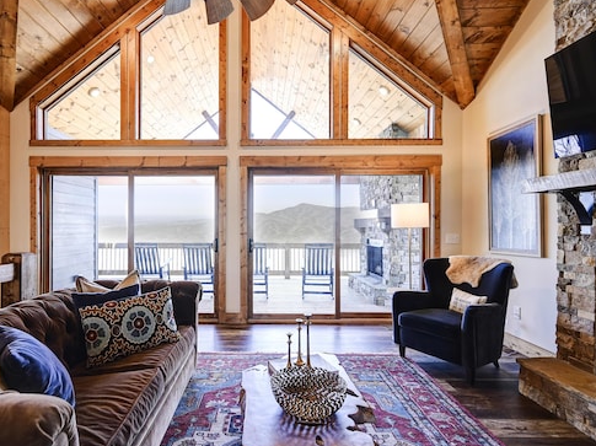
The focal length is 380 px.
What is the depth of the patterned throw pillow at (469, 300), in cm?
350.4
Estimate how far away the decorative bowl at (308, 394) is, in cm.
173.9
